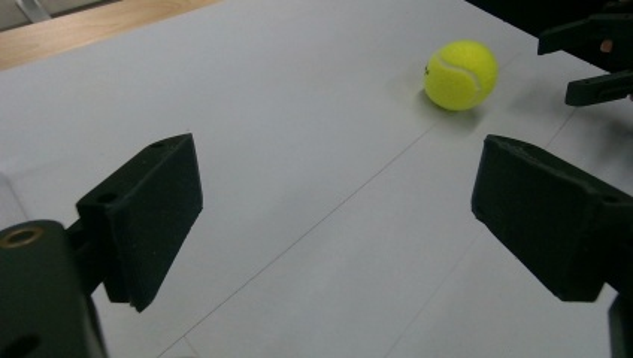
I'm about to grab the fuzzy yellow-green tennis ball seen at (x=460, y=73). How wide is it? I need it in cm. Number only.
6.2

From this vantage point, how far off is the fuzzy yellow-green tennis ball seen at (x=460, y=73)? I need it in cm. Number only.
29.2

